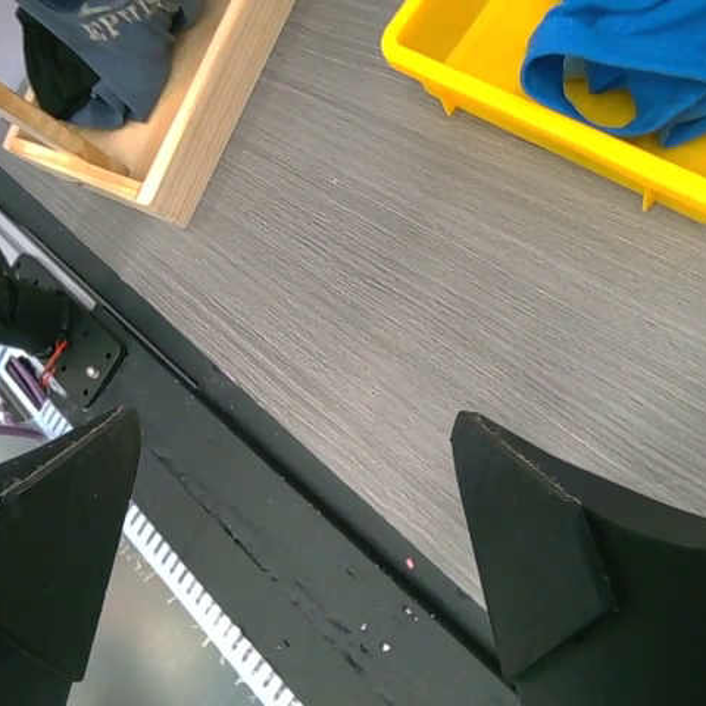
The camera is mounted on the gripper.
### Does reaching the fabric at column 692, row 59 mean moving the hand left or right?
Aligning the TCP with the fabric at column 692, row 59 requires a shift to the right.

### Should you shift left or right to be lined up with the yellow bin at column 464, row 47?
Relative to the gripper, the yellow bin at column 464, row 47 is on the right.

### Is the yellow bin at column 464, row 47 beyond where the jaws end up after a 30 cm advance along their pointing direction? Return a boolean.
True

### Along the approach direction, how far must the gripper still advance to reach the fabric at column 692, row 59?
The fabric at column 692, row 59 lies ahead of the gripper tips, along the gripper axis, by 8.5 in.

